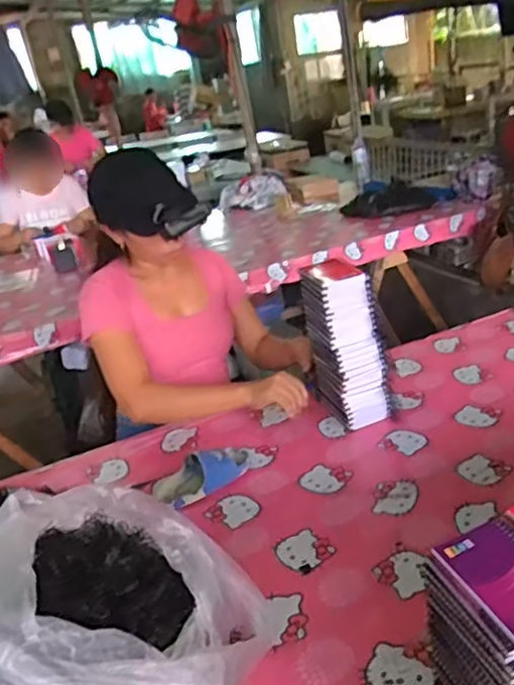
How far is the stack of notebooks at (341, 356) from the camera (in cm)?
120.8
